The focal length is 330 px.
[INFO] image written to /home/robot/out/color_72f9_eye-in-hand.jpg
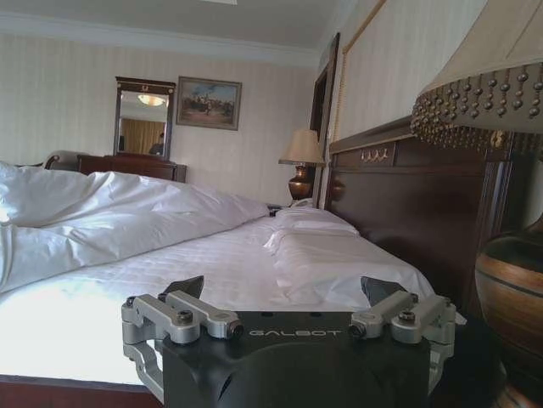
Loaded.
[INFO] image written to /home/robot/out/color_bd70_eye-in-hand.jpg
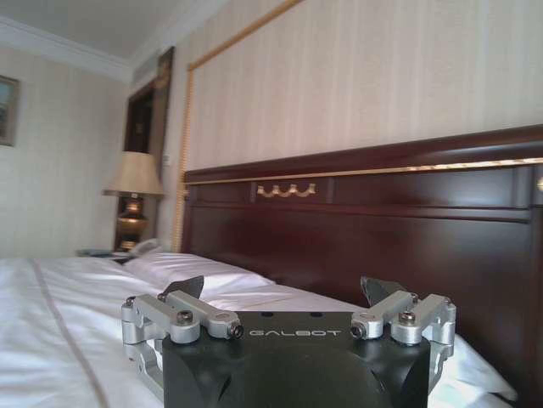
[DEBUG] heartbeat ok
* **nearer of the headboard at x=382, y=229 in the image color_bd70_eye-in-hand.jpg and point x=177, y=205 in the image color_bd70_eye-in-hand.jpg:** The headboard at x=382, y=229 in the image color_bd70_eye-in-hand.jpg
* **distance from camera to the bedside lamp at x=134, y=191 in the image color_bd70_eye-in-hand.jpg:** 7.6 ft
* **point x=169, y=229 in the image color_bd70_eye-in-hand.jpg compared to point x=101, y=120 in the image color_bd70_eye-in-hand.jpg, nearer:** Point x=169, y=229 in the image color_bd70_eye-in-hand.jpg
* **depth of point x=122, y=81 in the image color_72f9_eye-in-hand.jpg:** 13.3 ft
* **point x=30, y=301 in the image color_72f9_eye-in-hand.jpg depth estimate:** 2.6 ft
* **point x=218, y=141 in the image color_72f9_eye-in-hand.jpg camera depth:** 14.1 ft
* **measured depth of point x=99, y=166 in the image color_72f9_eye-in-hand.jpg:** 12.5 ft
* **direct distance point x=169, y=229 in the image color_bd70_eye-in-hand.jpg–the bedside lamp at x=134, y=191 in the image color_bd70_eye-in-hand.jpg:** 1.2 ft
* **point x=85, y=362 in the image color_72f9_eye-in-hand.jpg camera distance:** 2.5 ft
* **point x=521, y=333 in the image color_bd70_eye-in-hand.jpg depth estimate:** 2.5 ft
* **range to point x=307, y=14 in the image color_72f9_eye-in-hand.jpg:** 10.7 ft
